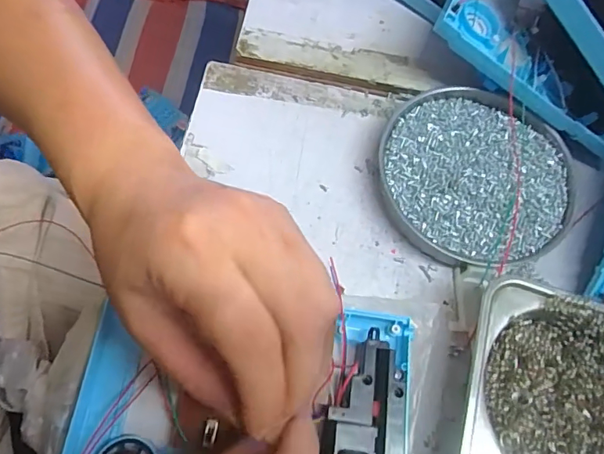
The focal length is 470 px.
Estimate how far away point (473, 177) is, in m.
0.32
